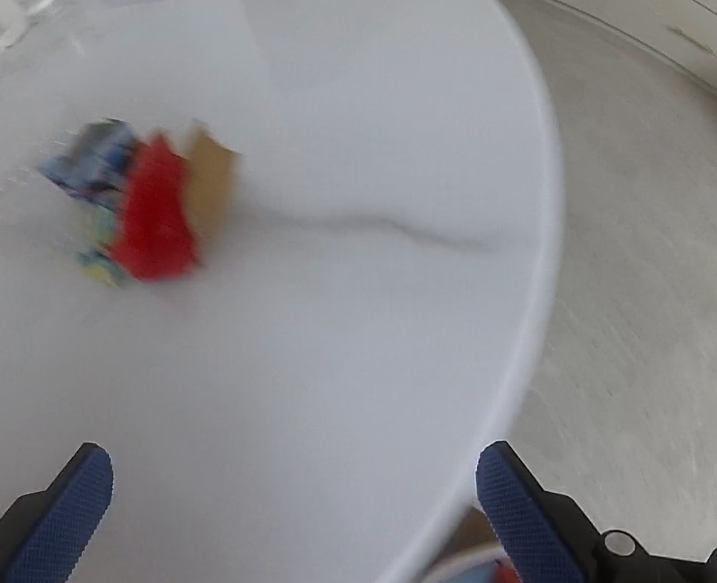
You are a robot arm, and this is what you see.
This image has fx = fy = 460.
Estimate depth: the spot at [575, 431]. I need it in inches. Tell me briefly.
Looking through the camera, the spot at [575, 431] is about 35.4 in away.
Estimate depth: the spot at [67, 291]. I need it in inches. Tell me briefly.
Looking through the camera, the spot at [67, 291] is about 11.4 in away.
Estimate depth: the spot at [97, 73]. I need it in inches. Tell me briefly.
Looking through the camera, the spot at [97, 73] is about 16.9 in away.
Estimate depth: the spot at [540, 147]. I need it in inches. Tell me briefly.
Looking through the camera, the spot at [540, 147] is about 11.2 in away.
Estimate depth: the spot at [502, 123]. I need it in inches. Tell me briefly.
Looking through the camera, the spot at [502, 123] is about 11.7 in away.
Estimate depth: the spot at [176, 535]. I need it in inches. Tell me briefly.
Looking through the camera, the spot at [176, 535] is about 8.3 in away.
